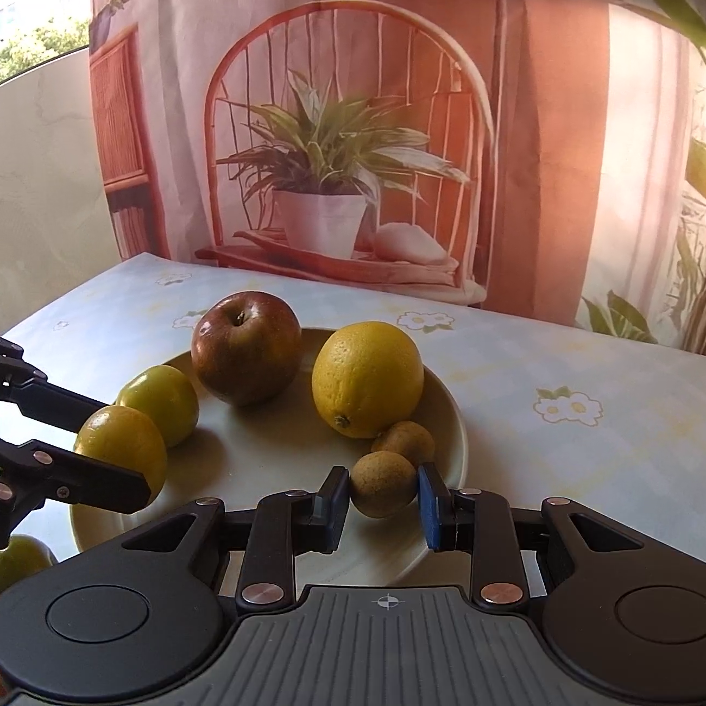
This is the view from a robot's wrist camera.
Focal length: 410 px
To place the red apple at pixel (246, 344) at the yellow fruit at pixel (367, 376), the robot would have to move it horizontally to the right in the image.
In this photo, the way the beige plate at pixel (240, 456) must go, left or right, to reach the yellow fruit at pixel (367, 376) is right.
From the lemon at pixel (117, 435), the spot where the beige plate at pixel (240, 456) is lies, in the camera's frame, 35 millimetres right, 17 millimetres down and 58 millimetres forward.
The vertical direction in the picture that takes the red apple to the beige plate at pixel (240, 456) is down.
